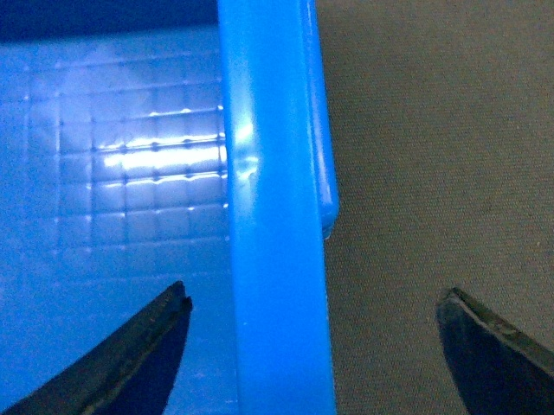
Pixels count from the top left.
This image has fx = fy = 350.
Estimate the distance from the camera to the surface at x=510, y=150. Report lengths in cm.
23.4 cm
What's the range from the camera to the surface at x=438, y=292? Report lengths in cm.
21.6 cm
I need the actual distance from the surface at x=438, y=292 to the surface at x=422, y=266, not the on-screen one. Report lengths in cm.
1.8 cm
What's the depth of the surface at x=125, y=129 in this frame? Report lengths in cm.
23.2 cm
